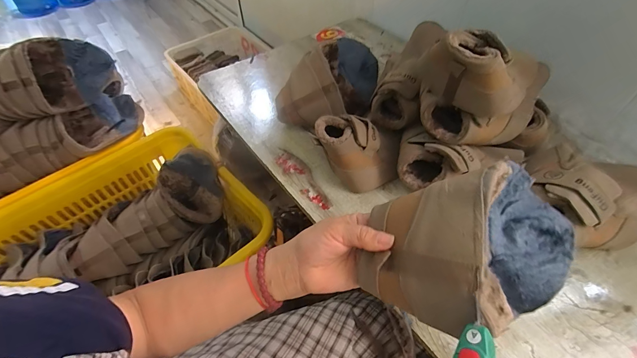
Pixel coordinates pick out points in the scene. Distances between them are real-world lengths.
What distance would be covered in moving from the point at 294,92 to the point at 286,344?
18.63 inches

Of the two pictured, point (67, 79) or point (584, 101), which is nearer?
point (584, 101)

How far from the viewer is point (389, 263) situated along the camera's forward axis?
0.952ft

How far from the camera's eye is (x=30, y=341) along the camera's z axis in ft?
0.627

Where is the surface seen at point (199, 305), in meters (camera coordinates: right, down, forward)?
(-0.126, 0.134, 0.333)

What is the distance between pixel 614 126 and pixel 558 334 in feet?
1.587

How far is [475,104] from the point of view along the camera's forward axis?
1.647 feet

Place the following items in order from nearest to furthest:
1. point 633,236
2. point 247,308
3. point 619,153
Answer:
point 247,308 → point 633,236 → point 619,153

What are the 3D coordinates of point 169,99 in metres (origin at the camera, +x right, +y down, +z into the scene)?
(-0.817, -0.437, 1.721)

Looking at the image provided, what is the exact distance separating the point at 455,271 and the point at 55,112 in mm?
1053

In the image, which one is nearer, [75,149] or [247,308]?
[247,308]

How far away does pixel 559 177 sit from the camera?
20.57 inches

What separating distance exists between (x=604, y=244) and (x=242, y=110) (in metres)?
0.738

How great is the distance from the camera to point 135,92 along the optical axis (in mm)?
1872

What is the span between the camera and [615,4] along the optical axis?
1.967ft

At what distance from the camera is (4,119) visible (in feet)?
2.819

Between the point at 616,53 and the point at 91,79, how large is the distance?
1.272 m

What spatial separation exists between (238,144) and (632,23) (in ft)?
3.442

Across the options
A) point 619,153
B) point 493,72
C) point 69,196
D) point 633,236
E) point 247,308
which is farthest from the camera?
point 69,196

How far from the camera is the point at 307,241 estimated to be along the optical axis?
12.31 inches

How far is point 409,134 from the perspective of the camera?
0.625 metres

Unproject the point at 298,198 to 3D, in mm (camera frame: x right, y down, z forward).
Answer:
(-38, 37, 601)

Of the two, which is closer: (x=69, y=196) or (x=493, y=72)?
(x=493, y=72)
